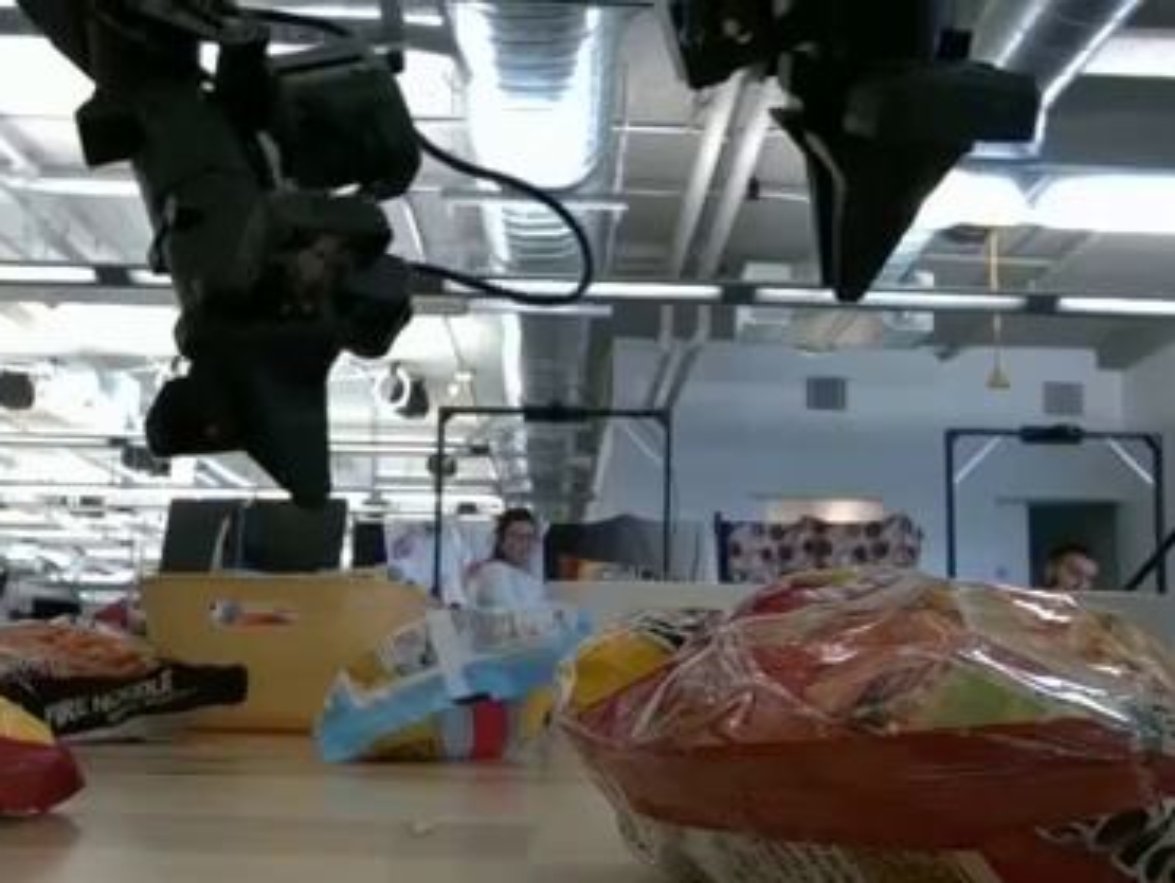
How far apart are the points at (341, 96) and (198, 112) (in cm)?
6.7
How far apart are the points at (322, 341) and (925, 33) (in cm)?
27.1
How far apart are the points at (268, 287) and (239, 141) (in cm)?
9.2
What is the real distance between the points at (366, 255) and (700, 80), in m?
0.156
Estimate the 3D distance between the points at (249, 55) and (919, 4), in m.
0.298
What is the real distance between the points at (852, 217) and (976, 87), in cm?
8.7
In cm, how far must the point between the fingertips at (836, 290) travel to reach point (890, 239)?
3.9
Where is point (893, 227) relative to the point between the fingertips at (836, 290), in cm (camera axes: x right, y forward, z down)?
1.3, -3.9, -1.5
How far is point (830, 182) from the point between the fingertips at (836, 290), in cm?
4.5
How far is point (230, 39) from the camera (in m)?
0.471
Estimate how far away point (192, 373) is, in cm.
48.4
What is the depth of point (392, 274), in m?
0.507
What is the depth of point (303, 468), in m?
0.454
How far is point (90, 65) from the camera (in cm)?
49.7
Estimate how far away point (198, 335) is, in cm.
47.5
